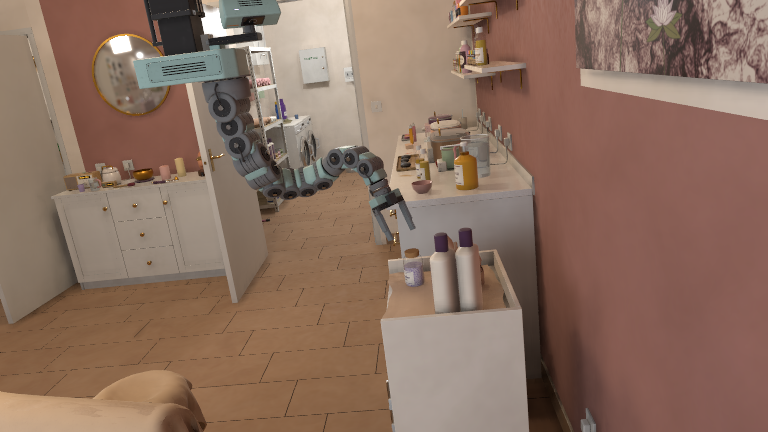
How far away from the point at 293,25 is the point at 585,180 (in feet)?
22.873

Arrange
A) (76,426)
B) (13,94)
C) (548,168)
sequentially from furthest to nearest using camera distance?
1. (13,94)
2. (548,168)
3. (76,426)

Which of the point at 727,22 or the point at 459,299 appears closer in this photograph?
the point at 727,22

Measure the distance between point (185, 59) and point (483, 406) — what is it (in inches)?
55.17

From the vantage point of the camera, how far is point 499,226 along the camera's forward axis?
2386mm

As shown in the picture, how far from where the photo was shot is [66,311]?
411.6 centimetres

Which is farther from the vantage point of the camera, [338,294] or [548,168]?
[338,294]

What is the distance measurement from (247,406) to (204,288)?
5.802 ft

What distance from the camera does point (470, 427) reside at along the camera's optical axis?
5.473 feet

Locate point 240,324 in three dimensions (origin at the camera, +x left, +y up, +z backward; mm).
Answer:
(913, -690, -3534)

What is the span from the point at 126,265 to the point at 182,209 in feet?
2.247

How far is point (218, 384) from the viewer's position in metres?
2.871

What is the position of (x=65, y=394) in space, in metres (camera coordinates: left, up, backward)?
(1.699, -0.952, -2.962)

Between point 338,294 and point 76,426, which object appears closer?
point 76,426

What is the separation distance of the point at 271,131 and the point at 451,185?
4.807 m

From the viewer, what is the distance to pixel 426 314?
1706mm

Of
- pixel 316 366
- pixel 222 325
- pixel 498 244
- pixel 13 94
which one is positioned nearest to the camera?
pixel 498 244

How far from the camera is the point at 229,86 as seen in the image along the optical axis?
70.47 inches

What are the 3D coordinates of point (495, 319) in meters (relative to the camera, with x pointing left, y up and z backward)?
(-0.314, -0.292, -1.566)

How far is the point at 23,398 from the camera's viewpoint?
1.491 m

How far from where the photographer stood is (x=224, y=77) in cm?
175.6

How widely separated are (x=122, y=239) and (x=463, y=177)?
10.211ft

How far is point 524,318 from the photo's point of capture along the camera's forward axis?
250.0 centimetres
